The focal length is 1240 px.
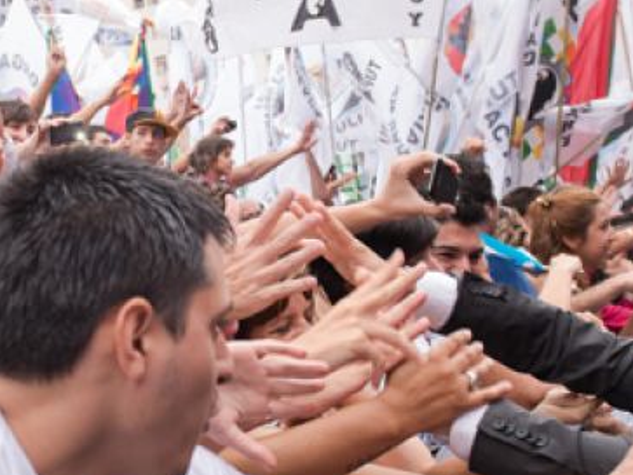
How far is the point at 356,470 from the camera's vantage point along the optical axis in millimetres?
2737

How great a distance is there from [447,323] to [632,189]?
2286 cm

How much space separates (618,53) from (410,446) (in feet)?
55.1

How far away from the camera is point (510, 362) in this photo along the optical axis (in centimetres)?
330

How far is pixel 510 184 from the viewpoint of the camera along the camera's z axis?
9.34 m

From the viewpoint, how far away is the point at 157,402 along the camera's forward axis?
1.67m

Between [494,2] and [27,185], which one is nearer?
[27,185]

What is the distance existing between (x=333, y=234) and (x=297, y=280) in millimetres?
700

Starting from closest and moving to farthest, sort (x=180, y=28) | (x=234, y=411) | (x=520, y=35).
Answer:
(x=234, y=411) → (x=520, y=35) → (x=180, y=28)

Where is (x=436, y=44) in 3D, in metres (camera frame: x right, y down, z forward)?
(0.72, -1.18, 7.75)

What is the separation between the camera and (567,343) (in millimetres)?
3263

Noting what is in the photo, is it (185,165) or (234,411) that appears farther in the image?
(185,165)

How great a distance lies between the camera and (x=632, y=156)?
58.5 ft

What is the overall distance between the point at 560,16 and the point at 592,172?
428 centimetres

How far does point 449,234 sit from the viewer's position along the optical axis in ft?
17.8

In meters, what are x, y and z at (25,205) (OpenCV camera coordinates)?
(-0.41, -0.05, 1.70)

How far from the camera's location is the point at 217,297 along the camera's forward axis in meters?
1.76

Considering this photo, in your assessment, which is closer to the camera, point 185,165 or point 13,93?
point 185,165

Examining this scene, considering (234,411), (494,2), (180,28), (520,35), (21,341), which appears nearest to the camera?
(21,341)

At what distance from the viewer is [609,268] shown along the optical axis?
25.4 ft

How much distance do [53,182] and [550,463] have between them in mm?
1396

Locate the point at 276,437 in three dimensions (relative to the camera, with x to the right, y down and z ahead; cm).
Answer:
(-8, 41, 252)

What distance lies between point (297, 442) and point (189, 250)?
0.84 meters
